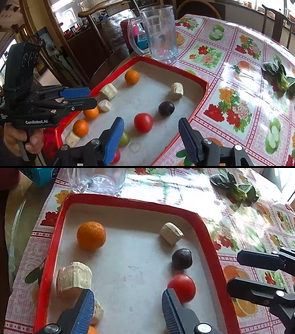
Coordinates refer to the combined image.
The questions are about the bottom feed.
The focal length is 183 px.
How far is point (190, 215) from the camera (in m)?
0.277
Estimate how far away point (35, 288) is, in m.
0.177
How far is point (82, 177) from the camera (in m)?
0.245
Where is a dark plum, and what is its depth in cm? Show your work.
Location: (182, 258)
Edge pixels: (179, 249), (184, 270)
Size in pixels = √((184 - 179)² + (270 - 249)²) = 22 px
Real size ≈ 2.7 cm
Distance = focal length × real size / size in pixels = 183 × 2.7 / 22 = 22.5 cm
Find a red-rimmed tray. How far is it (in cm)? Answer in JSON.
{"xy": [132, 203], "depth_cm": 25.9}
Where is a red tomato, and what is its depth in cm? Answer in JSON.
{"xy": [182, 288], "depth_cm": 18.7}
